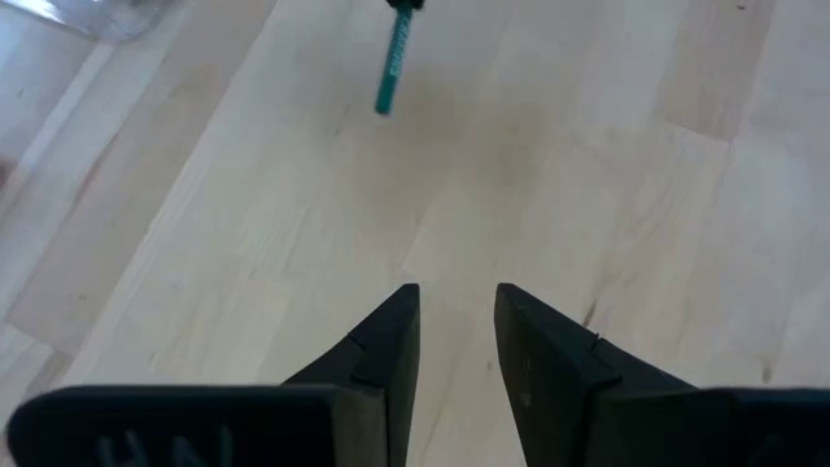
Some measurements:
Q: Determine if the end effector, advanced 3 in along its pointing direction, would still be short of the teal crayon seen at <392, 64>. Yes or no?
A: yes
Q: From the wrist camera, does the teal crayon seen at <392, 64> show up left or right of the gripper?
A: Easy: left.
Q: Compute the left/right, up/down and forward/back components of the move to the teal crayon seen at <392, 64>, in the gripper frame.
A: The gripper should go 1.0 in to the left, 2.6 in up and 5.3 in forward.
